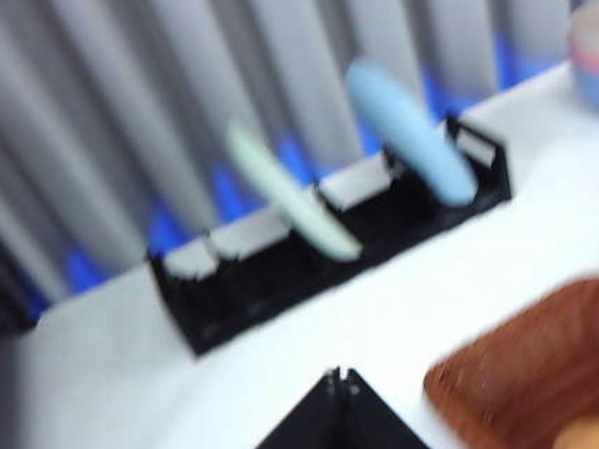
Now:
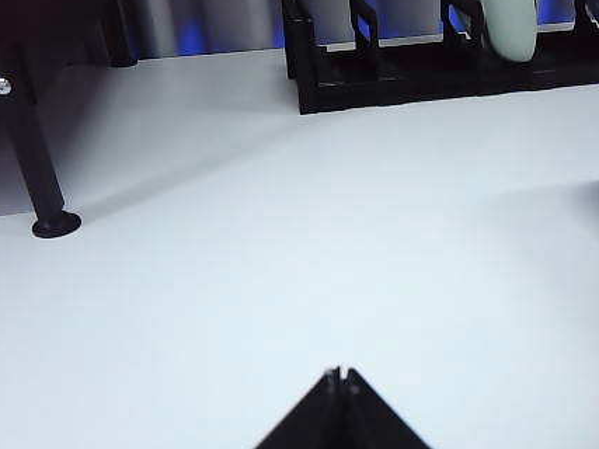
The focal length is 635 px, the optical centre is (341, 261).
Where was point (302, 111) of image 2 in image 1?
[197, 352]
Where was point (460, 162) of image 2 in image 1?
hidden
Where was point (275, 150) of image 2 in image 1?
[184, 415]
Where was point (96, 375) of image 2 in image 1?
out of view
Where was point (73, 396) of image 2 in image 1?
out of view
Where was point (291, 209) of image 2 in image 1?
out of view
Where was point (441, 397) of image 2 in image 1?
out of view
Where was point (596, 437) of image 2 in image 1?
out of view
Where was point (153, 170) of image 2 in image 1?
out of view
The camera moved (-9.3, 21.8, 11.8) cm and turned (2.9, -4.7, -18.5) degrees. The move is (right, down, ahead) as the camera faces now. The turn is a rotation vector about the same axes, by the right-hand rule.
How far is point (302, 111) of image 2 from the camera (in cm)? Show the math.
In image 1: (197, 352)
Lens distortion: small
Corrected for the turn = (197, 352) rotated by (-2.9, 4.7, 18.5) degrees = (223, 341)
Disparity in y = 341 - 111 = 230 px
Pixels from centre = 341 - 261 = 80 px
Depth = (focal length * move down - pixels from centre * move ahead) / disparity = (635 * 21.8 - 80 * 11.8) / 230 = (13843 - 944) / 230 = 12899 / 230 = 56.1 cm
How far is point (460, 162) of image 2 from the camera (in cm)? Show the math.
In image 1: hidden, so can't triangulate
Depth ~ 46.9 cm
